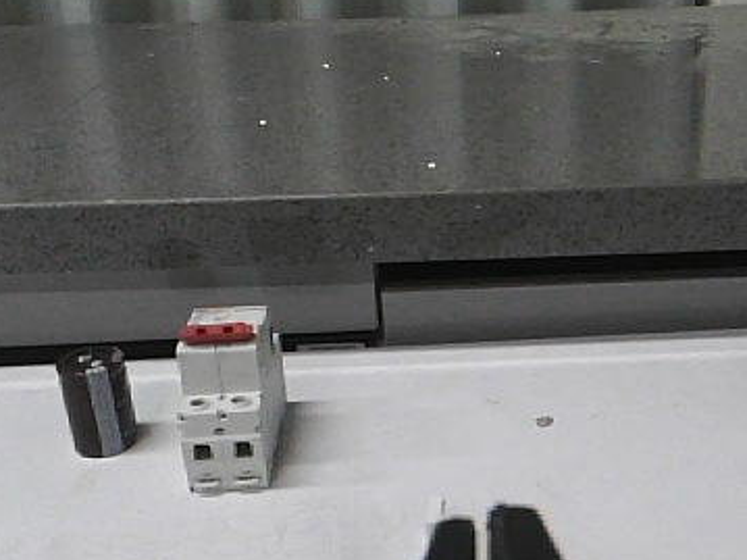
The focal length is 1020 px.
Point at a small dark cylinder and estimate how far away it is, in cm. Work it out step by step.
Pixel: (96, 388)
Endpoints: (87, 348), (108, 455)
Apparent size = sqrt((108 - 87)^2 + (455 - 348)^2) = 109 px
Real size ≈ 5.1 cm
Depth = focal length * real size / apparent size = 1020 * 5.1 / 109 = 47.7 cm
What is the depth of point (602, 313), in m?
0.59
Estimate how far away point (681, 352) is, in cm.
57.3
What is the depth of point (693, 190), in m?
0.55
